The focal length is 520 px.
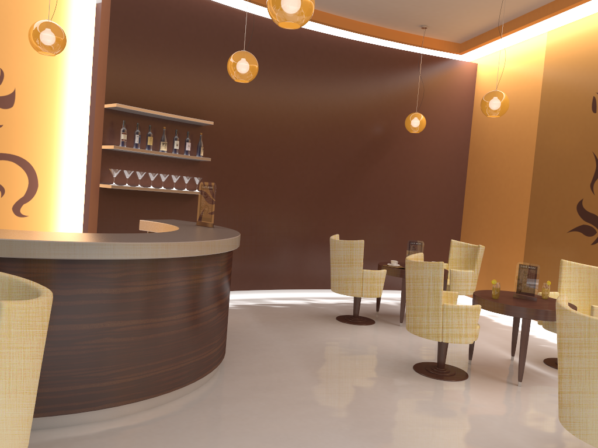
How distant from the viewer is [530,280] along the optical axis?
4.72 meters

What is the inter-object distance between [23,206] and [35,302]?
4467 millimetres

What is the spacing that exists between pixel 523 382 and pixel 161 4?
5.52 metres

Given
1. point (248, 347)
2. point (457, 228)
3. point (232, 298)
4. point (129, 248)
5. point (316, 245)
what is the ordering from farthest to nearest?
point (457, 228)
point (316, 245)
point (232, 298)
point (248, 347)
point (129, 248)

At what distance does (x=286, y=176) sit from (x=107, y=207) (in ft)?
8.30

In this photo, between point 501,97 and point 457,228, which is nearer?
point 501,97

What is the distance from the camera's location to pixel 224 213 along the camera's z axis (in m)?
6.84

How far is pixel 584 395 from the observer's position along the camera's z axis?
256 centimetres

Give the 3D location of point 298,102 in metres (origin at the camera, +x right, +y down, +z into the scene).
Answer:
(0.00, -1.71, 7.29)

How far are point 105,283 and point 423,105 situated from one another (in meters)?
6.27

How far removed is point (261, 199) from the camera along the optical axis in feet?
23.4

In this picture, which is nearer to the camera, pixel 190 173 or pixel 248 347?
pixel 248 347

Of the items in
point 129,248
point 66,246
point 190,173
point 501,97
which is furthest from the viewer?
point 190,173

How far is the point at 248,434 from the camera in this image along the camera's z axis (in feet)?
10.2

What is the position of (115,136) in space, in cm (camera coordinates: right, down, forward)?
(-204, -98, 577)

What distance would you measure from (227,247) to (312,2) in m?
1.77

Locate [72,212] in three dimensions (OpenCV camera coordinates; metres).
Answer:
(-2.75, -0.15, 6.27)

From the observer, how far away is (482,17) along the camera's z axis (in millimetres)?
6843

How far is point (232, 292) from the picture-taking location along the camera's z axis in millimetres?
7129

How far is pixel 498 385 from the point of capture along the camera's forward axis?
4372 millimetres

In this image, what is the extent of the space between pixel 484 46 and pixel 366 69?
177cm

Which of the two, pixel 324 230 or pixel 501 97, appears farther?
pixel 324 230

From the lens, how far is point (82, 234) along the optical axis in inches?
129
